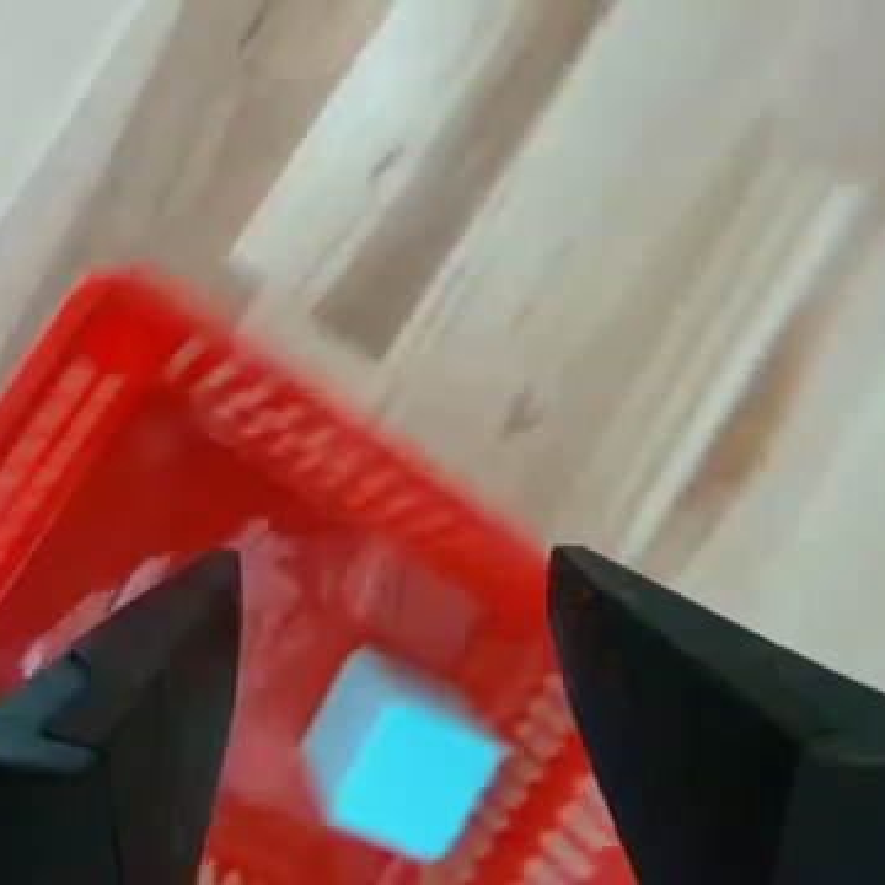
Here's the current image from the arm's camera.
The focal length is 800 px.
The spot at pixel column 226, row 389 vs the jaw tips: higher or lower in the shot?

Higher.

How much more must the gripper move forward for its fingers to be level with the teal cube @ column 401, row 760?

1.5 inches.

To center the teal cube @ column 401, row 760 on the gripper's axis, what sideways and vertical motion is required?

0.2 inches to the right / 2.5 inches down.

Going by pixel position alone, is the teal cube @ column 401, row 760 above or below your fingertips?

Below.

